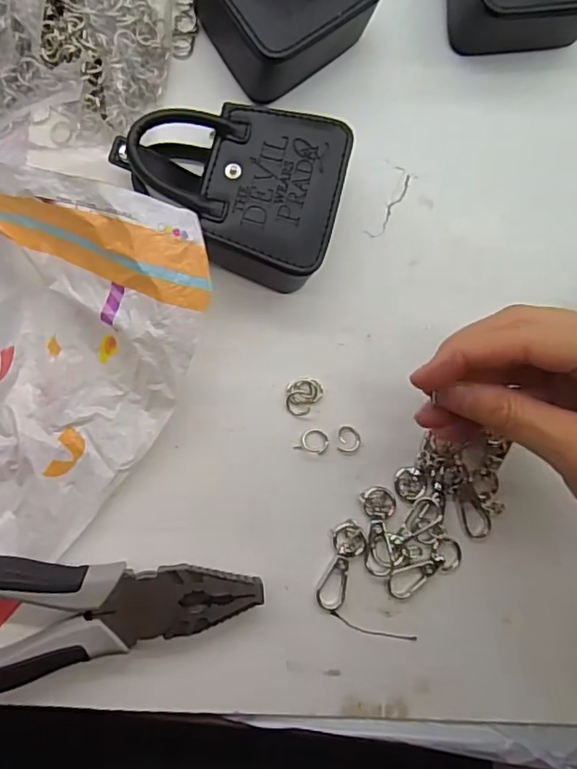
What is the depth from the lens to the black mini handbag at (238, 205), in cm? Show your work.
Opposite edges: (108, 158), (350, 156)
True size across the line of sight ≈ 11.5 cm
Apparent size = sqrt((350 - 108)^2 + (158 - 156)^2) = 242 px
Focal length ≈ 550 px
Distance = focal length * true size / apparent size = 550 * 11.5 / 242 = 26.1 cm
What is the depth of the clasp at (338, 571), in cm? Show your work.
Opposite edges: (354, 521), (328, 613)
True size across the line of sight ≈ 4.5 cm
Apparent size = sqrt((354 - 328)^2 + (613 - 521)^2) = 96 px
Distance = focal length * true size / apparent size = 550 * 4.5 / 96 = 25.8 cm
